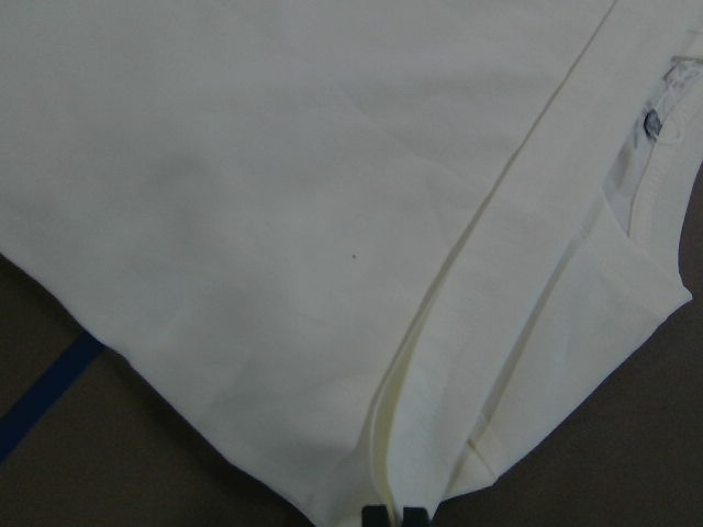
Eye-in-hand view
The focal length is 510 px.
| the surface at 327,273 camera depth | 8 inches |
| the surface at 167,459 depth estimate | 7 inches |
| measured depth of the surface at 560,491 | 8 inches |
| the surface at 259,249 z-depth | 8 inches |
